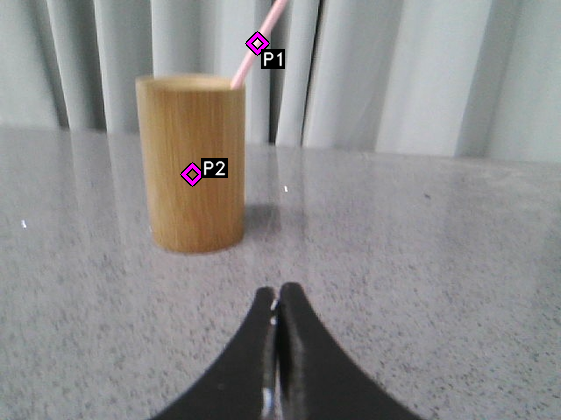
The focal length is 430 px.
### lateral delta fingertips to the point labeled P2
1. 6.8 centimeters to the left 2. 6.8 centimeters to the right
1

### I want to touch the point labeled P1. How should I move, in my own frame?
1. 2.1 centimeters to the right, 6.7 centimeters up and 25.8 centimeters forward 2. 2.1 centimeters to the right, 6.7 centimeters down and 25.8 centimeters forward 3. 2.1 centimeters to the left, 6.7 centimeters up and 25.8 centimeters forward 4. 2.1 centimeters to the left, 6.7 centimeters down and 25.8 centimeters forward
3

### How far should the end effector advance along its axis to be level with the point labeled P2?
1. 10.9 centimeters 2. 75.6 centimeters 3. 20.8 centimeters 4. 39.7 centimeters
3

